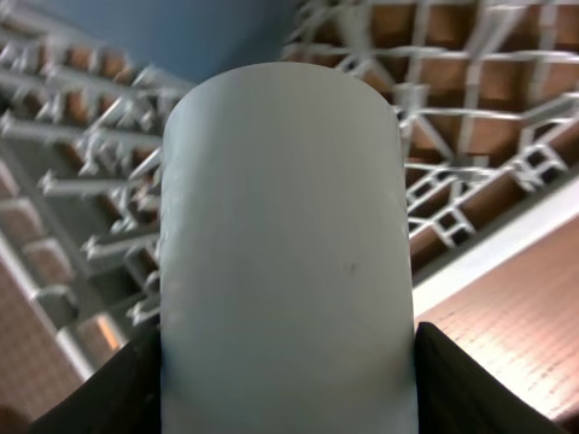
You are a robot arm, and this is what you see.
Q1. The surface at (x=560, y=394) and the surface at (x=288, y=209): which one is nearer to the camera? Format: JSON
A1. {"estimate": "surface at (x=288, y=209)"}

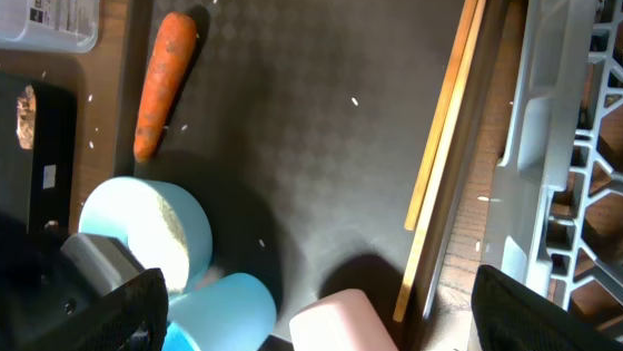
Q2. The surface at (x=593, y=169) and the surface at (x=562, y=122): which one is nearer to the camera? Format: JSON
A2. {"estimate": "surface at (x=562, y=122)"}

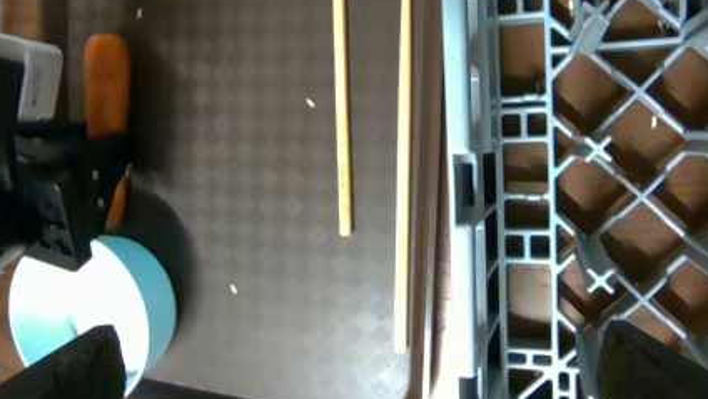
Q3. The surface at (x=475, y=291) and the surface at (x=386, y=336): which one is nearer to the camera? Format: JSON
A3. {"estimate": "surface at (x=475, y=291)"}

